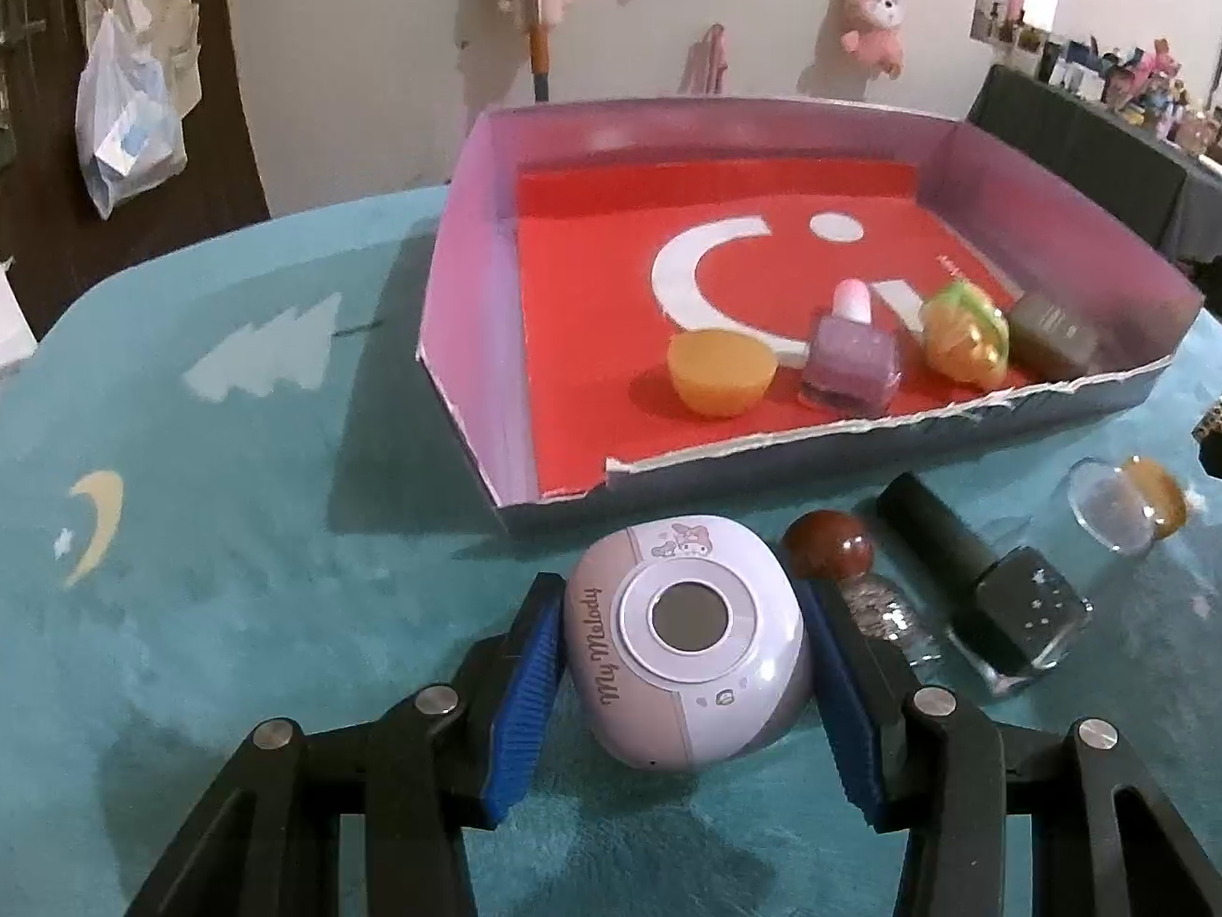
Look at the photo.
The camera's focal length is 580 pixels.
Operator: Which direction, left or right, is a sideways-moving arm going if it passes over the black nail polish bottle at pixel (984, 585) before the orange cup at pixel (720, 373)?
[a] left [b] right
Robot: a
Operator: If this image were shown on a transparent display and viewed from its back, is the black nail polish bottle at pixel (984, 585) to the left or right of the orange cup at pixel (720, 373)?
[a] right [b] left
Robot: b
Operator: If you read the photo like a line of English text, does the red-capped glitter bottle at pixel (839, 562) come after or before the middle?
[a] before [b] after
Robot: b
